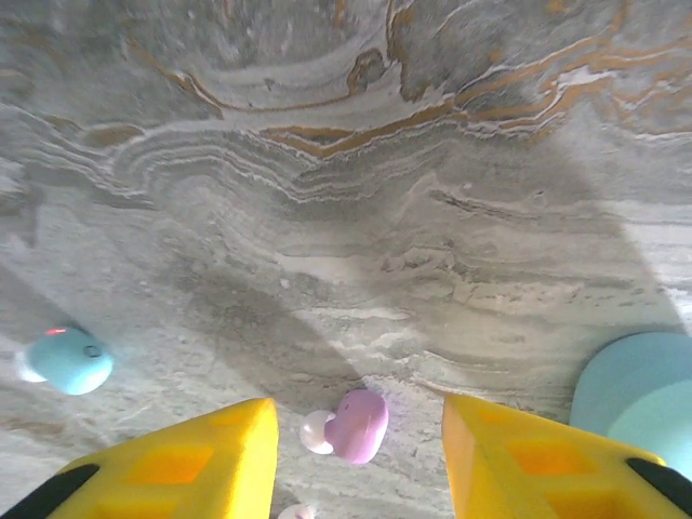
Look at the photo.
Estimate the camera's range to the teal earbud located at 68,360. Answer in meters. 0.116 m.
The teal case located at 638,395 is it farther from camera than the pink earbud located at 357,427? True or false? false
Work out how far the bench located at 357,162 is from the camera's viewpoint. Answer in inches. Around 4.0 in.
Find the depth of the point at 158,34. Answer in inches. The point at 158,34 sits about 3.8 in away.
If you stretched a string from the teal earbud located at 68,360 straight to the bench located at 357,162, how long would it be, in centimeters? It's about 9.6 cm.
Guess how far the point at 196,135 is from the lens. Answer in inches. Roughly 4.1 in from the viewpoint.
